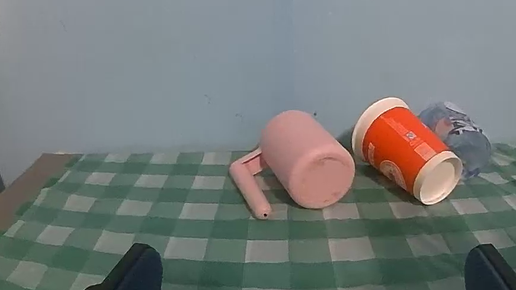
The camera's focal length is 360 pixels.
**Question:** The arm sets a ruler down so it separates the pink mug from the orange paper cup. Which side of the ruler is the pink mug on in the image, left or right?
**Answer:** left

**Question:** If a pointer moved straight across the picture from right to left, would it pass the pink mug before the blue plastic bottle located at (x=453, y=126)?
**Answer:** no

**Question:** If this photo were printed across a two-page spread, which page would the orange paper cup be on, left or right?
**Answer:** right

